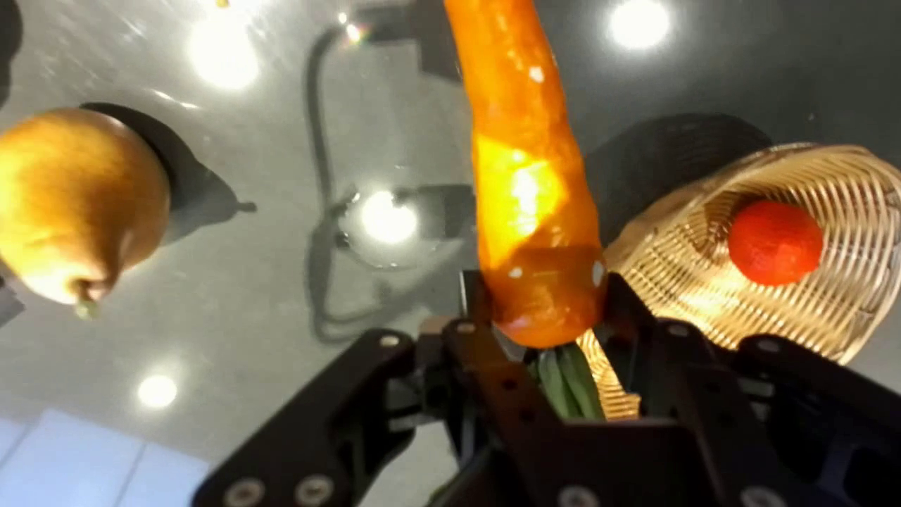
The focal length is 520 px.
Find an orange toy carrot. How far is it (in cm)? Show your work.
Position in the image: (524, 162)
Edges: (473, 177), (582, 163)
Span in pixels = √((582 − 473)² + (177 − 163)²) = 110 px
Real span ≈ 3.2 cm
Distance = focal length × real span ÷ span in pixels = 520 × 3.2 ÷ 110 = 15.1 cm
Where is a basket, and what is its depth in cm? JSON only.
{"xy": [862, 303], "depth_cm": 28.6}
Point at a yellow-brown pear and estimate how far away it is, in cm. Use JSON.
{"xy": [78, 197], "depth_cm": 18.0}
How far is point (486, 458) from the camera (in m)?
0.089
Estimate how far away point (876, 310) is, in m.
0.280
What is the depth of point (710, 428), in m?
0.086
